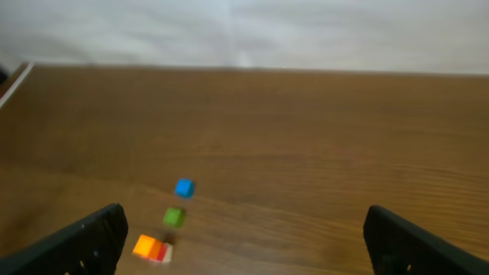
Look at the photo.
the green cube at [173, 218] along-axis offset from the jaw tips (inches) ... 10.0
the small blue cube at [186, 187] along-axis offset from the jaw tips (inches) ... 12.1
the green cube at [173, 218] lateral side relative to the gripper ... left
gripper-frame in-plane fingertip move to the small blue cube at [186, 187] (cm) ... 11.7 left and 23.7 down
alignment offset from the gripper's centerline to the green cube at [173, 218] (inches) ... 5.1 left and 10.4 down
